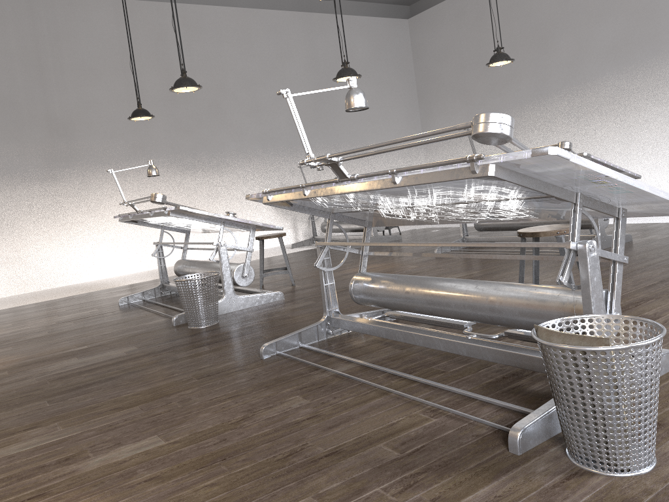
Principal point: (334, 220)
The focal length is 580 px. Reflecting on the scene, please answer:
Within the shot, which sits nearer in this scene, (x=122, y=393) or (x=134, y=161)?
(x=122, y=393)

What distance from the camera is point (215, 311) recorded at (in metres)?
4.64

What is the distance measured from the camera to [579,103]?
31.3ft

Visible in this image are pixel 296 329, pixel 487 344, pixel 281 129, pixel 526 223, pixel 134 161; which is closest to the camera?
pixel 487 344

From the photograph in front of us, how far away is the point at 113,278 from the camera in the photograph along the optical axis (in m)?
8.76

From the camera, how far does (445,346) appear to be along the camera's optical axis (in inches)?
103

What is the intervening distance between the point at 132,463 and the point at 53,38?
8.29 m

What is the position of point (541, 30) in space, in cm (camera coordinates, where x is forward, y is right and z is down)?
(994, 356, -327)

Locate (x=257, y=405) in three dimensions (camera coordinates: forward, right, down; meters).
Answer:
(2.48, -0.33, 0.79)

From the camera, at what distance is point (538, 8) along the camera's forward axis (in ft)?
32.6

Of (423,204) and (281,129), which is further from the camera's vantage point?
(281,129)

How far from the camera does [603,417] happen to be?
1.55 meters

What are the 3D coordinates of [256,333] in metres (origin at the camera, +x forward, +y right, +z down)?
(3.85, -0.52, 0.75)

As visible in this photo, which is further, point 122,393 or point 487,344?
point 122,393

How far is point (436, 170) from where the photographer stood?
80.1 inches

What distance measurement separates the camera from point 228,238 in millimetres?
10123

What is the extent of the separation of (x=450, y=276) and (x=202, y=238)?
19.1 ft

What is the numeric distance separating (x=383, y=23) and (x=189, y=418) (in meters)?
11.1

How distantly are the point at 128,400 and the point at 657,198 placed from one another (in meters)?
2.44

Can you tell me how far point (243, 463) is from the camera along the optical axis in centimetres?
195

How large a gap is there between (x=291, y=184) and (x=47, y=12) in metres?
4.79

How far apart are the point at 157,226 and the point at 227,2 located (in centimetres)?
633

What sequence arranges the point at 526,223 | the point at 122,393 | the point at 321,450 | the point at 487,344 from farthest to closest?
the point at 526,223, the point at 122,393, the point at 487,344, the point at 321,450
